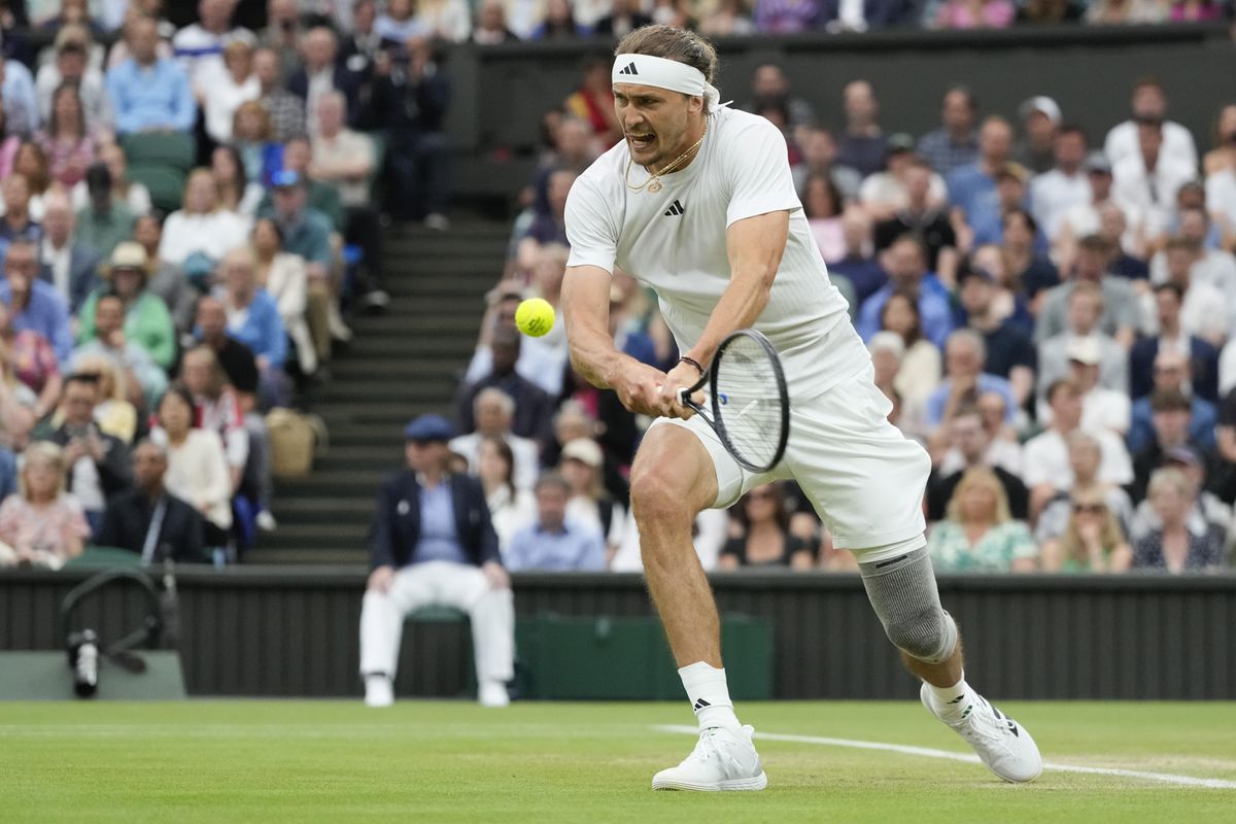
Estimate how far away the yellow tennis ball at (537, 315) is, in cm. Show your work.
Edges: (514, 317), (555, 316)
Real span: about 13.0 cm
Span in the image = sqrt((555 - 514)^2 + (317 - 316)^2) = 41 px
Focal length: about 2200 px
Depth = focal length * real span / span in the image = 2200 * 13.0 / 41 = 697.6 cm
